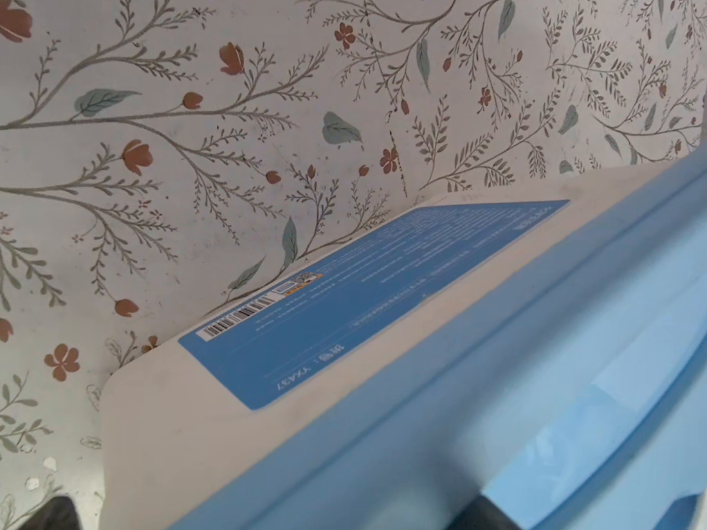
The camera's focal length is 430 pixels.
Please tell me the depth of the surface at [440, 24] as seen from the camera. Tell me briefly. Maybe 12.8 inches.
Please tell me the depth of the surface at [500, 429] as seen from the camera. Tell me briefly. Maybe 3.6 inches.
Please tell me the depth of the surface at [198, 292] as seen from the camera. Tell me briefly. Maybe 9.3 inches.
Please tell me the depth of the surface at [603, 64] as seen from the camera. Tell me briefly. Maybe 17.8 inches.
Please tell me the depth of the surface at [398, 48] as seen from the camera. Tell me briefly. Maybe 12.0 inches.
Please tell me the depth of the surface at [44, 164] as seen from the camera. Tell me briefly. Maybe 7.2 inches.
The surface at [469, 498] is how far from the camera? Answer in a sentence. The depth is 3.6 inches.
